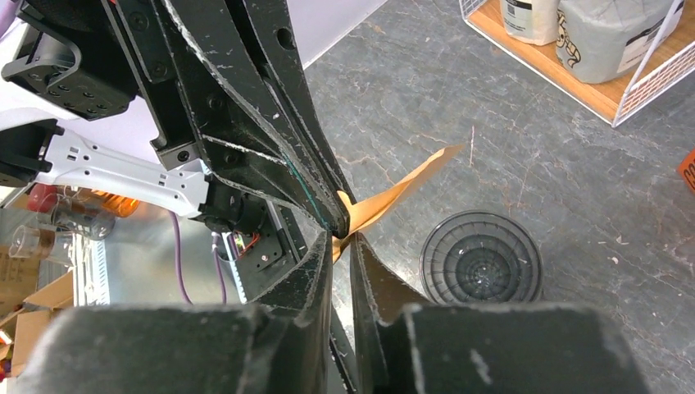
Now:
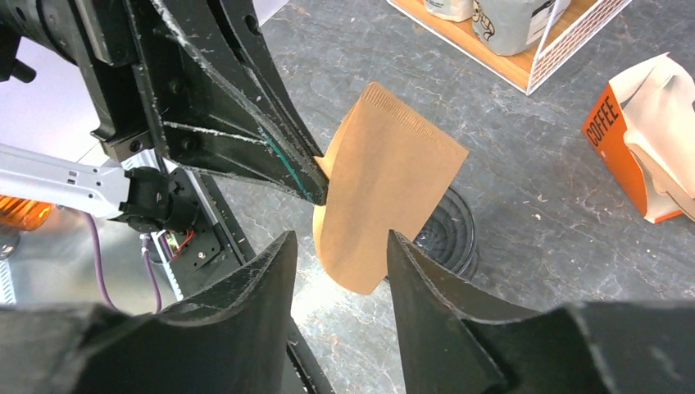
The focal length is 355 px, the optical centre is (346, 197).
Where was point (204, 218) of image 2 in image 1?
[269, 223]
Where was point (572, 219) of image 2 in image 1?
[657, 268]
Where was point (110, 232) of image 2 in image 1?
[186, 226]
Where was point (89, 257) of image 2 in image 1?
[168, 247]
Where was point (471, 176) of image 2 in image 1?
[541, 208]
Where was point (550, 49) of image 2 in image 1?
[646, 80]
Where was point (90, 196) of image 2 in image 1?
[175, 197]
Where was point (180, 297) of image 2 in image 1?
[244, 295]
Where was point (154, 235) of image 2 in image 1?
[224, 234]
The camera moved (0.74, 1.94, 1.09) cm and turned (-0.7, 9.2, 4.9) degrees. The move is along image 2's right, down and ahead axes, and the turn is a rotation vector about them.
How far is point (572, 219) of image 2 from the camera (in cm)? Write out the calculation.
In image 1: (657, 268)
Lens distortion: small
Without the rotation = (657, 268) rotated by (0.7, -9.2, -4.9) degrees = (572, 234)
Disparity in y = 234 − 219 = 15 px
Pixels from centre = 234 − 197 = 37 px
Depth = (focal length × move down − pixels from centre × move ahead) / disparity = (355 × 1.94 − 37 × 1.09) / 15 = (688.7 − 40.33) / 15 = 648.37 / 15 = 43.2 cm
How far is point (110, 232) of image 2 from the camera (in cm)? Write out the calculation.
In image 1: (186, 226)
Lens distortion: small
Without the rotation = (186, 226) rotated by (0.7, -9.2, -4.9) degrees = (115, 241)
Disparity in y = 241 − 232 = 9 px, too small to triangulate
Depth ≈ 68.3 cm
